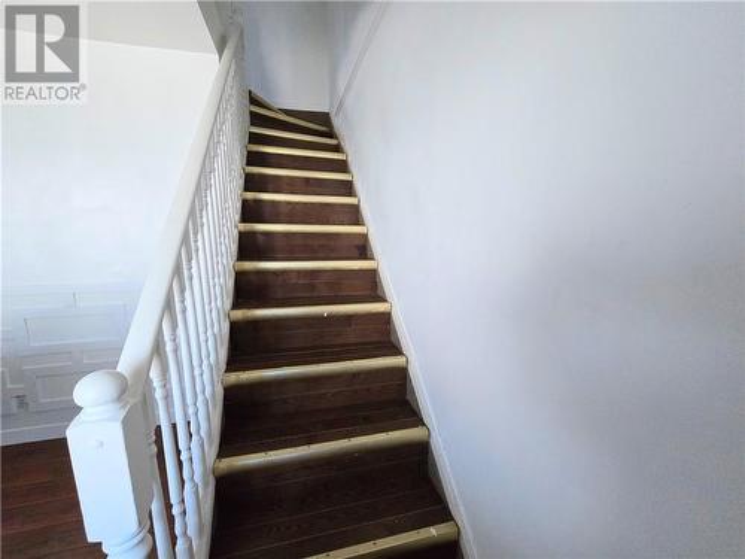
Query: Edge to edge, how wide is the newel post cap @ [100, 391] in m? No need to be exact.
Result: 0.1 metres
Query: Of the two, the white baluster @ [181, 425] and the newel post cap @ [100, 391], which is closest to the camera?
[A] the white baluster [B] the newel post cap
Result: [B] the newel post cap
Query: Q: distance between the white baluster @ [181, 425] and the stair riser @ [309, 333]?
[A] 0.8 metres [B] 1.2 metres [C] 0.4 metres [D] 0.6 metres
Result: [A] 0.8 metres
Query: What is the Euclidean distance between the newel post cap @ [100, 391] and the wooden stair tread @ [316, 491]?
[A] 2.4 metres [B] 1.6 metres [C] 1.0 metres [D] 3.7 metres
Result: [C] 1.0 metres
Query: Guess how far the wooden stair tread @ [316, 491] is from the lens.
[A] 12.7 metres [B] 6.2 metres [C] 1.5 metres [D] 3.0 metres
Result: [C] 1.5 metres
